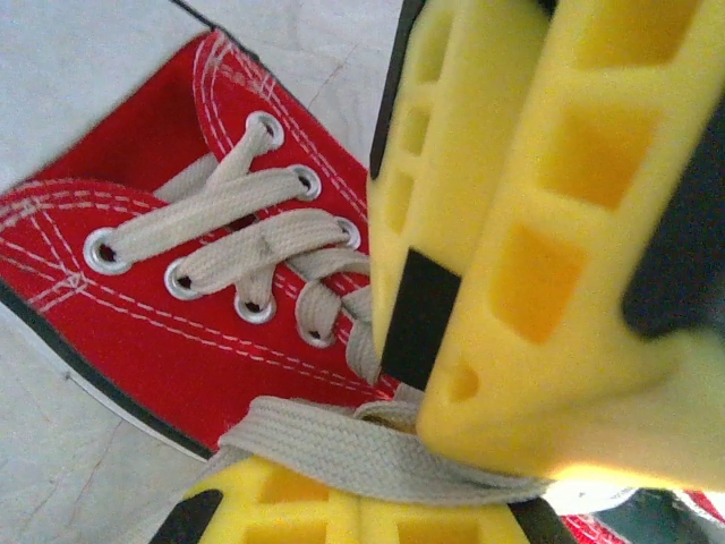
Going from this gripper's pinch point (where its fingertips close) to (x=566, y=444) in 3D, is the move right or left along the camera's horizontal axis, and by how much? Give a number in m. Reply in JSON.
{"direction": "right", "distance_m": 0.020}

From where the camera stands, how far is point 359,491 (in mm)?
62

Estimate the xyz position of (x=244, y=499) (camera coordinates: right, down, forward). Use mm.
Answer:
(-16, 32, 62)

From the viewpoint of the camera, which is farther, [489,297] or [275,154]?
[275,154]

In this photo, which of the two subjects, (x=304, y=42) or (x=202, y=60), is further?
(x=304, y=42)

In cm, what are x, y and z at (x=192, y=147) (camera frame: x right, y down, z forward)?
(-3.8, -2.9, 10.2)

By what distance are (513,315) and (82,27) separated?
0.105m

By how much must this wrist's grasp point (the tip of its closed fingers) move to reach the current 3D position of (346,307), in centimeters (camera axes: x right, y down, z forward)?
(-0.3, -2.8, 0.2)

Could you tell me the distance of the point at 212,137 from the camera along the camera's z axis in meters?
0.101

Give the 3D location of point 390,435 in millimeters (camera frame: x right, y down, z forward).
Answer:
(5, 25, 67)

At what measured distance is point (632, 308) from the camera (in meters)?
0.034

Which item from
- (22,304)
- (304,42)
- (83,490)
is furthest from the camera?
(304,42)

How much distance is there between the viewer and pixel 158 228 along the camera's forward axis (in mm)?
93

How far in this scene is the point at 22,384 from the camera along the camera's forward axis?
11.2 centimetres

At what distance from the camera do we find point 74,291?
93 millimetres

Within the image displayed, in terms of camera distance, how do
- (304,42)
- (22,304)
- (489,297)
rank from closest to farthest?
(489,297)
(22,304)
(304,42)

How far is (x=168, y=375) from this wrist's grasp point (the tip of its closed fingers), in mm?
45

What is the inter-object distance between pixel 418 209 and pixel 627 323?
0.112 feet

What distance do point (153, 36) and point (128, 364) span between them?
73mm

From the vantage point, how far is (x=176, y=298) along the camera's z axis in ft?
0.322

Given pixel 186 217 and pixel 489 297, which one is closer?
pixel 489 297

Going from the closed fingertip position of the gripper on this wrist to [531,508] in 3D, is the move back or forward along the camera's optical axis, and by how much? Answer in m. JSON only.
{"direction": "back", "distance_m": 0.034}

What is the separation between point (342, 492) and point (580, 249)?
0.153 ft

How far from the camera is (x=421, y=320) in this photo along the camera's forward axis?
2.69 inches

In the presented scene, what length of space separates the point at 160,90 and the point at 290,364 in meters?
0.068

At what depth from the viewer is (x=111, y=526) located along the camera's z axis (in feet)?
0.370

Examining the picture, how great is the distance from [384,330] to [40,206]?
0.241ft
